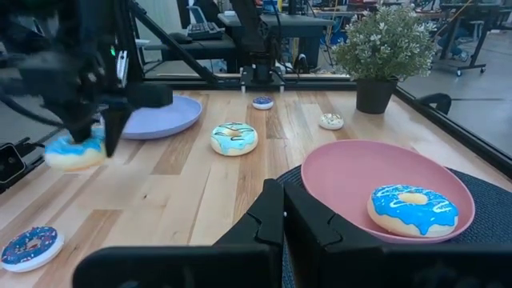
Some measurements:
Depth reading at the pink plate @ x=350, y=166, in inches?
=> roughly 15 inches
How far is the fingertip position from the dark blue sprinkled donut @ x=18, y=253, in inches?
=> roughly 11 inches
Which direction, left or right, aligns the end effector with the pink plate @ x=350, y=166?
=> right
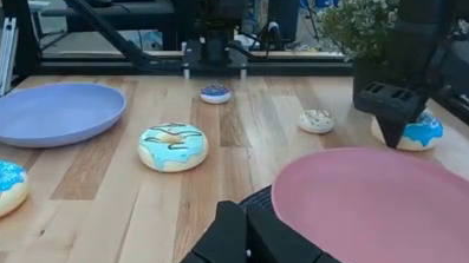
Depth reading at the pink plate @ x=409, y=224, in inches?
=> roughly 13 inches
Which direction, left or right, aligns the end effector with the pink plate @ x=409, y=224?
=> right
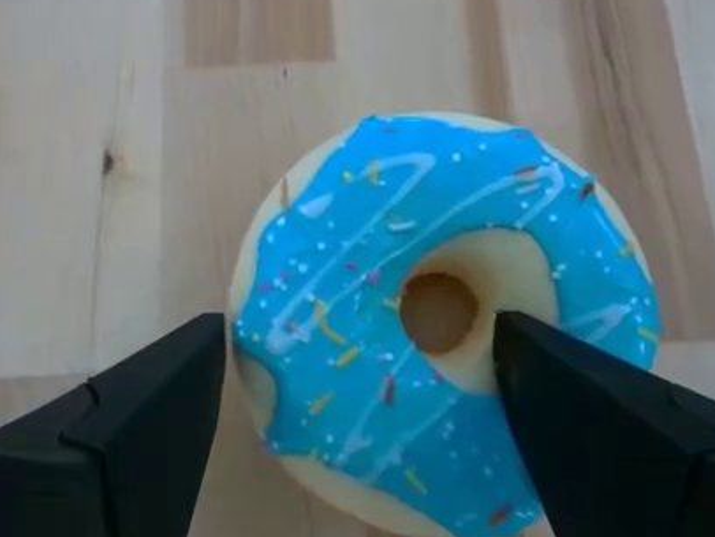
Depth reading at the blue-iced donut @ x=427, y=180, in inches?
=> roughly 4 inches
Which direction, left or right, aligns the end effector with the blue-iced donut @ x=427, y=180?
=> right
